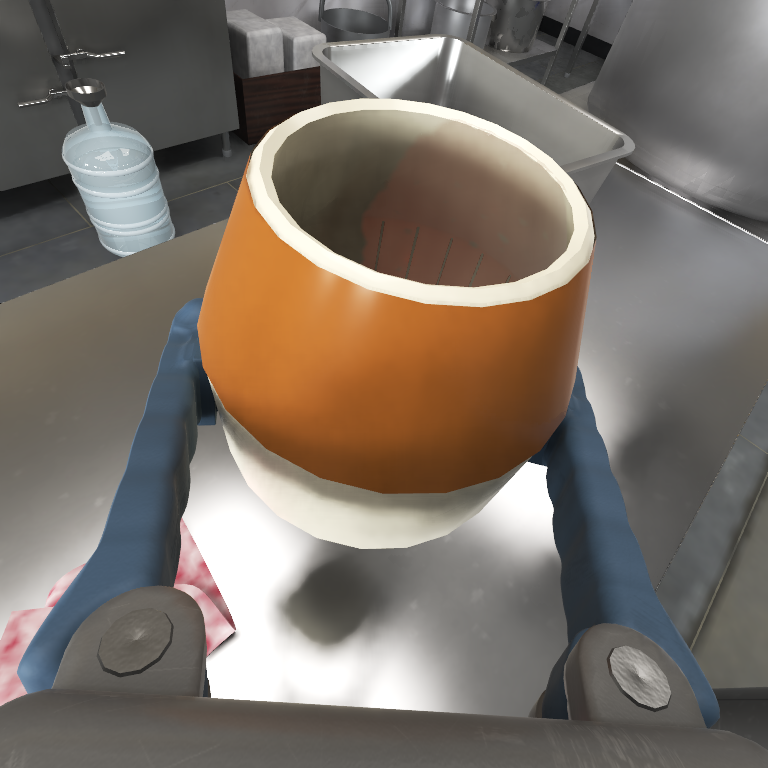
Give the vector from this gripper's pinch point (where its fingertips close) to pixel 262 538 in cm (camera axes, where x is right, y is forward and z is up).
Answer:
(-9.6, 17.7, -13.3)

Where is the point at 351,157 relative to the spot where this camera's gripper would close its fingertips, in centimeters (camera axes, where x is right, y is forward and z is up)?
(-0.9, -4.1, 6.0)

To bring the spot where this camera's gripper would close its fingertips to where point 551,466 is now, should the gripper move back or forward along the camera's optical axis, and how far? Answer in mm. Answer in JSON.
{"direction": "back", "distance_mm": 37}

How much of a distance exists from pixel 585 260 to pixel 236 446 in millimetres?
104

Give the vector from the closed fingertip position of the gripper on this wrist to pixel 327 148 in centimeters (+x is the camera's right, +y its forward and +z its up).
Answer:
(-1.5, -5.0, 5.8)

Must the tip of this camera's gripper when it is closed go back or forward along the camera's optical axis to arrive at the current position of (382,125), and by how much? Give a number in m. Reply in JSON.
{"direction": "back", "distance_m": 0.050}

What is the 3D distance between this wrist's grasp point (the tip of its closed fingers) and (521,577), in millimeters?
278

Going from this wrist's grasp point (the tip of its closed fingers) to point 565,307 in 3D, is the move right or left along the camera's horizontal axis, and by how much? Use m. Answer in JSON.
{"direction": "right", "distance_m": 0.039}

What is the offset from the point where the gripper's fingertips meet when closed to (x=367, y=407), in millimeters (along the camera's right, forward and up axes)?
(-2, -84, -15)

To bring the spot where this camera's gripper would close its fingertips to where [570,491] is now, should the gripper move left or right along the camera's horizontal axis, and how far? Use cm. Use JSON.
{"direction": "right", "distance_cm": 5.1}

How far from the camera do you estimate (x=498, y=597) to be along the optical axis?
1.157 feet

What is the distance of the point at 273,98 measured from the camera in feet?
7.250

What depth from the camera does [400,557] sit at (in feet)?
1.181

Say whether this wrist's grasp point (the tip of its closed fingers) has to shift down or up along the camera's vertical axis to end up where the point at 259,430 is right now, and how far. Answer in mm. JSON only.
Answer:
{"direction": "down", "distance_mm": 21}

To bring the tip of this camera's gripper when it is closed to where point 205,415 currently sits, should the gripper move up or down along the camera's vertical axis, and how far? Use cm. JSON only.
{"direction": "down", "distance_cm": 2.0}

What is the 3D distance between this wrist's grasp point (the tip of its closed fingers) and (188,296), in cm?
39.3

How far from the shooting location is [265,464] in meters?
0.118

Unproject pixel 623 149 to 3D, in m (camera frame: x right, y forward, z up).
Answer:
(0.279, 0.513, 0.273)

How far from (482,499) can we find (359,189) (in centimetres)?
11.0
